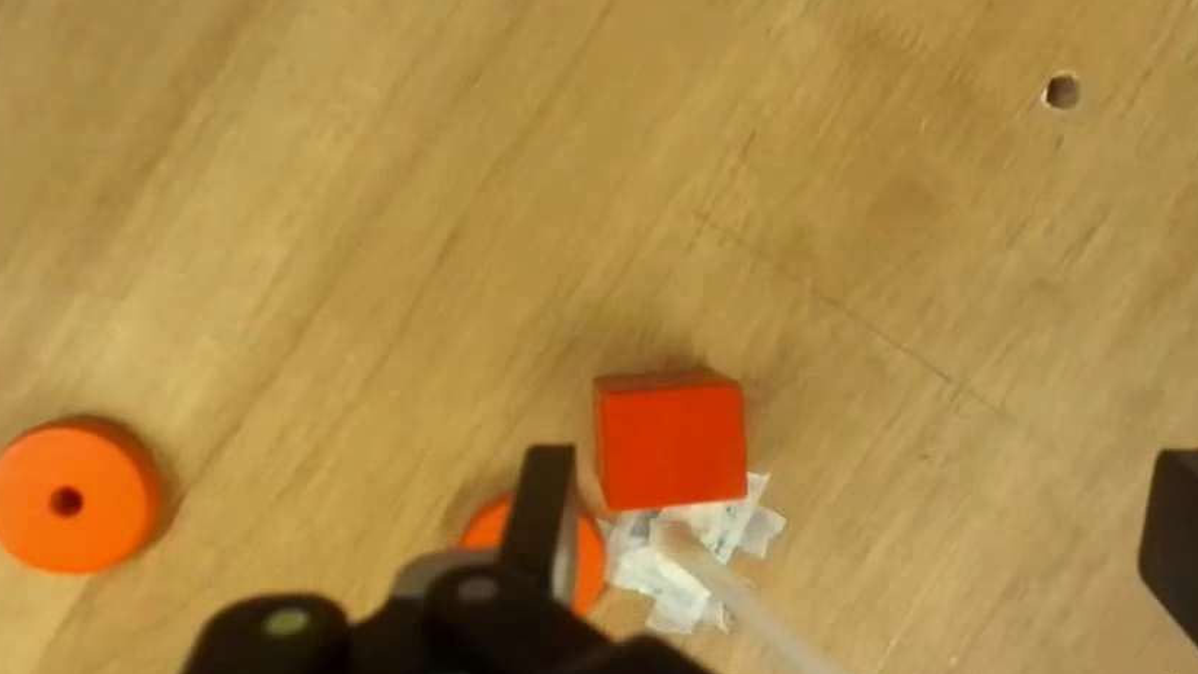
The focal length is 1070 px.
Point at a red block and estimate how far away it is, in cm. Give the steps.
Location: (665, 415)
Endpoints: (595, 444), (744, 434)
Span in the image = √((744 − 595)² + (444 − 434)²) = 149 px
Real span ≈ 3.4 cm
Depth = focal length × real span ÷ span in the image = 1070 × 3.4 ÷ 149 = 24.4 cm
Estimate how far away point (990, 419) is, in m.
0.29
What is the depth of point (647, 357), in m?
0.28
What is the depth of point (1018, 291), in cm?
28.7
